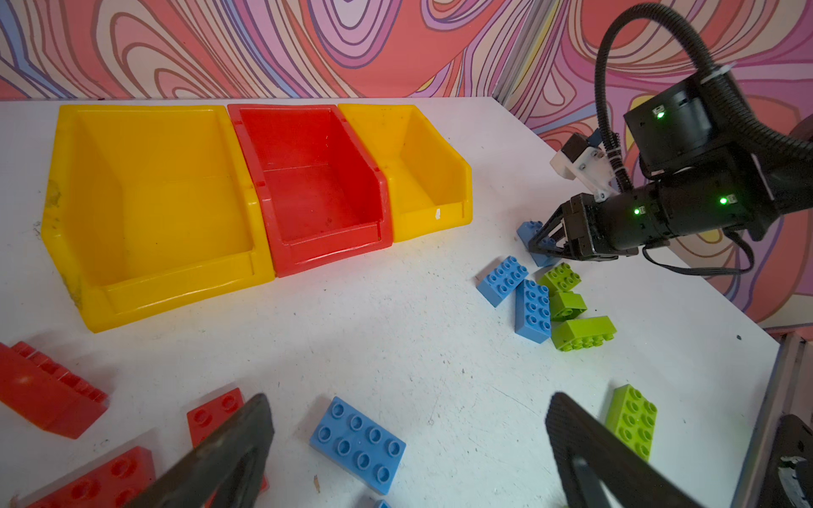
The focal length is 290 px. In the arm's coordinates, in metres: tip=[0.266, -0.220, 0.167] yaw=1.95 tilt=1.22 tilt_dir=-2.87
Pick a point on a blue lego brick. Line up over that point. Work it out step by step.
Blue lego brick: pixel (351, 440)
Spot straight below the gripper: (349, 472)
Gap right in the picture ≈ -0.001 m
Gap up in the picture ≈ 0.019 m
Picture right, in the arm's axes = (cos(yaw), sin(yaw)) = (cos(1.95), sin(1.95)) = (-0.370, 0.929)
Picture up, in the arm's axes = (-sin(yaw), cos(yaw)) = (-0.929, -0.370)
Move = gap right × picture right + gap up × picture up = -0.001 × (-0.370, 0.929) + 0.019 × (-0.929, -0.370) = (-0.017, -0.008) m
Goal = tip + move = (0.266, -0.220) + (-0.017, -0.008) = (0.249, -0.228) m
Length of the move = √((-0.017)² + (-0.008)²) = 0.019 m
Lined up before the move (within 0.02 m)? 0.019 < 0.02, so yes
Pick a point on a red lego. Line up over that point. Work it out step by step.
Red lego: pixel (80, 403)
Spot straight below the gripper: (349, 472)
Gap right in the picture ≈ -0.167 m
Gap up in the picture ≈ 0.029 m
Picture right, in the arm's axes = (cos(yaw), sin(yaw)) = (cos(1.95), sin(1.95)) = (-0.370, 0.929)
Picture up, in the arm's axes = (-sin(yaw), cos(yaw)) = (-0.929, -0.370)
Move = gap right × picture right + gap up × picture up = -0.167 × (-0.370, 0.929) + 0.029 × (-0.929, -0.370) = (0.035, -0.166) m
Goal = tip + move = (0.266, -0.220) + (0.035, -0.166) = (0.301, -0.386) m
Length of the move = √(0.035² + (-0.166)²) = 0.170 m
Lined up before the move (within 0.02 m)? 0.170 ≥ 0.02, so no
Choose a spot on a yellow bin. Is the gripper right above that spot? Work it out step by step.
Yellow bin: pixel (153, 230)
Spot straight below the gripper: (349, 472)
Gap right in the picture ≈ -0.210 m
Gap up in the picture ≈ 0.175 m
Picture right, in the arm's axes = (cos(yaw), sin(yaw)) = (cos(1.95), sin(1.95)) = (-0.370, 0.929)
Picture up, in the arm's axes = (-sin(yaw), cos(yaw)) = (-0.929, -0.370)
Move = gap right × picture right + gap up × picture up = -0.210 × (-0.370, 0.929) + 0.175 × (-0.929, -0.370) = (-0.085, -0.260) m
Goal = tip + move = (0.266, -0.220) + (-0.085, -0.260) = (0.181, -0.480) m
Length of the move = √((-0.085)² + (-0.260)²) = 0.274 m
Lined up (within 0.02 m)? 0.274 ≥ 0.02, so no
